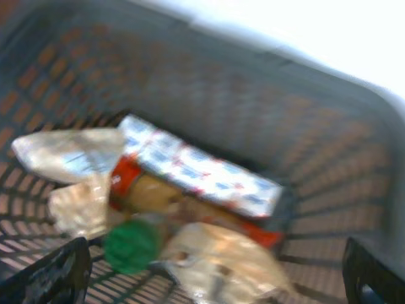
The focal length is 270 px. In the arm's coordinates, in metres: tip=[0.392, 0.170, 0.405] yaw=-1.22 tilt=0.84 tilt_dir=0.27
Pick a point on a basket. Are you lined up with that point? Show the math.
Basket: pixel (333, 152)
Spot straight below the gripper: (199, 263)
Offset right in the picture ≈ 0.162 m
Offset up in the picture ≈ 0.131 m
Picture right, in the arm's axes = (cos(yaw), sin(yaw)) = (cos(-1.22), sin(-1.22)) = (0.344, -0.939)
Picture up, in the arm's axes = (-sin(yaw), cos(yaw)) = (0.939, 0.344)
Move = offset right · picture right + offset up · picture up = 0.162 · (0.344, -0.939) + 0.131 · (0.939, 0.344) = (0.179, -0.107) m
Target = tip + move = (0.392, 0.170) + (0.179, -0.107) = (0.571, 0.063) m
Distance to move = √(0.179² + (-0.107)²) = 0.209 m
Lined up (within 0.02 m)? 0.209 ≥ 0.02, so no
